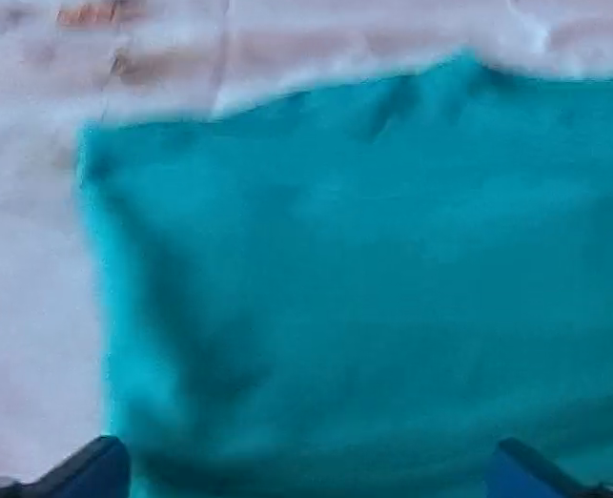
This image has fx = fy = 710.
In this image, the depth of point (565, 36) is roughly 49.3 centimetres.
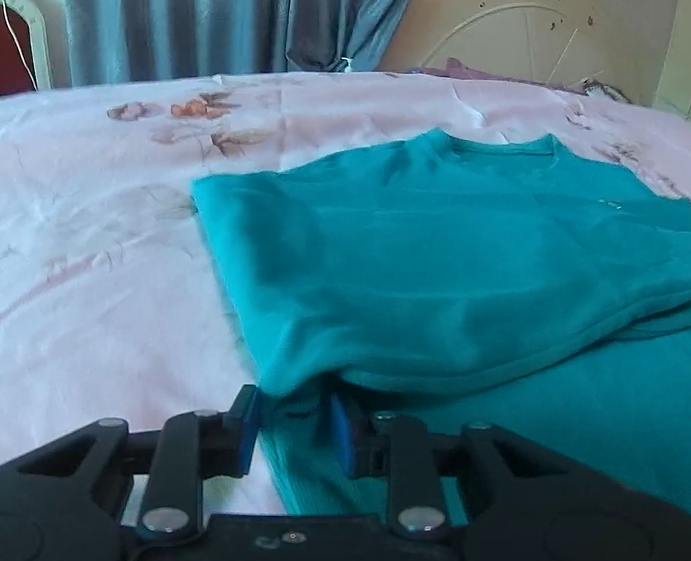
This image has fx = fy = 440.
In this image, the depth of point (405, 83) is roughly 51.0 centimetres.
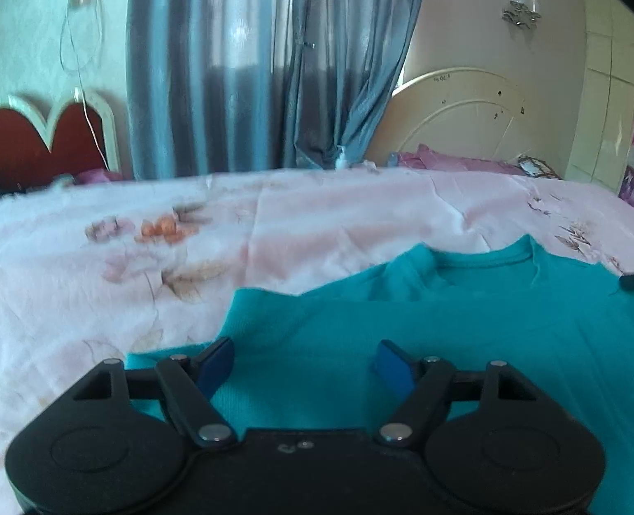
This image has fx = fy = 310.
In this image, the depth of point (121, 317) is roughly 16.4 centimetres.
